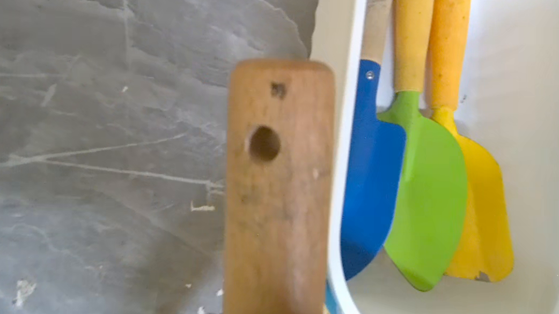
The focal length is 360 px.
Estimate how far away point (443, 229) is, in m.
0.212
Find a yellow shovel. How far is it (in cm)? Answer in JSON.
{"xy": [484, 255], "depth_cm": 21.5}
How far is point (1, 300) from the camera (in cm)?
15.6
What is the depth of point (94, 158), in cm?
17.4
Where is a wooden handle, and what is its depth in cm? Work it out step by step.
Pixel: (280, 92)
Opposite edges: (224, 261), (325, 264)
Span in pixels = sqrt((325 - 224)^2 + (264 - 261)^2) = 101 px
Actual span ≈ 2.1 cm
Distance = focal length * actual span / span in pixels = 360 * 2.1 / 101 = 7.5 cm
